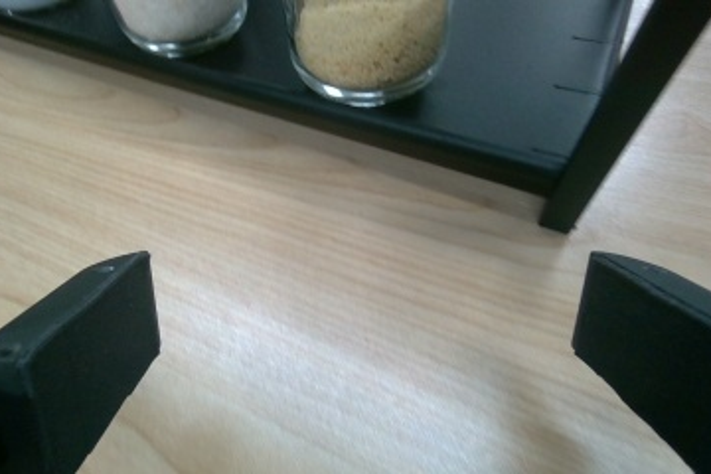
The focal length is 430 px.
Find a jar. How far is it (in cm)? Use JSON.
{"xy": [366, 44], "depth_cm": 14.0}
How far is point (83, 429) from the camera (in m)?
0.065
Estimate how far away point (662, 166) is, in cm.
15.3
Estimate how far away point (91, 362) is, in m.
0.067
